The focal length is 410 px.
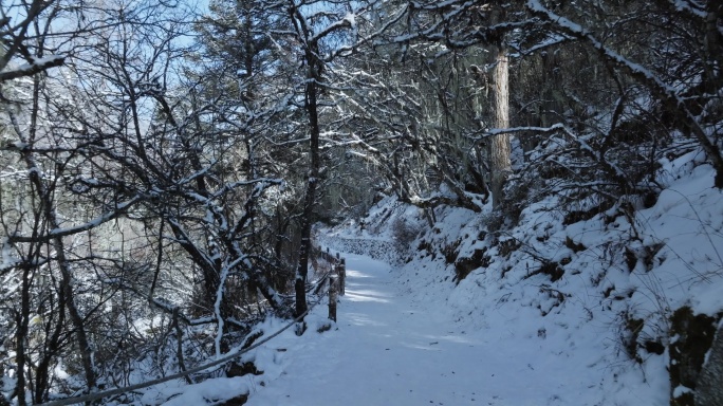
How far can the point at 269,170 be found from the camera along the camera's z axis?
9883 mm

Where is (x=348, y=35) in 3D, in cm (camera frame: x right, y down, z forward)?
(-27, -342, 837)

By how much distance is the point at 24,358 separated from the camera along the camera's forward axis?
3660 mm

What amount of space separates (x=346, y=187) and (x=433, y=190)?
3667 millimetres

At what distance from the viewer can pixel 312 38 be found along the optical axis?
6.38 m

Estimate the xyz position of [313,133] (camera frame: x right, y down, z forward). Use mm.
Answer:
(-799, -1151, 6820)

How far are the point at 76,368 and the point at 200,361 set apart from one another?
202 cm

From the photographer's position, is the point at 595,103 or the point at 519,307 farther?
the point at 595,103

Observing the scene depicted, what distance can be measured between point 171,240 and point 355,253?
76.5ft

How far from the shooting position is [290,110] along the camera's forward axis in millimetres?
9188

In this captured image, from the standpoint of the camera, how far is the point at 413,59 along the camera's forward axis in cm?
1130

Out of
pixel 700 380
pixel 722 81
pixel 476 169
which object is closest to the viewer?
pixel 700 380

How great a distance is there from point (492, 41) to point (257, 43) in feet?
24.5

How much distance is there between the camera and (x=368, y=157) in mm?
12500

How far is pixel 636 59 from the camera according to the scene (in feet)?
20.2

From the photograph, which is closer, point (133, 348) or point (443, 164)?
point (133, 348)

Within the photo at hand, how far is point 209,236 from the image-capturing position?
7156 millimetres

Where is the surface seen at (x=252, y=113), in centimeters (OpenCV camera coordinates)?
(-197, -161, 740)

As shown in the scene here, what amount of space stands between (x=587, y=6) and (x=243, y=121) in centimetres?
717

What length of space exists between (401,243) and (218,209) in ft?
44.4

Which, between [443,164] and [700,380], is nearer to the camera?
[700,380]

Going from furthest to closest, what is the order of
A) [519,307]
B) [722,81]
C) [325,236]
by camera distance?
[325,236], [519,307], [722,81]

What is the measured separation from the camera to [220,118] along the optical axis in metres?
7.26
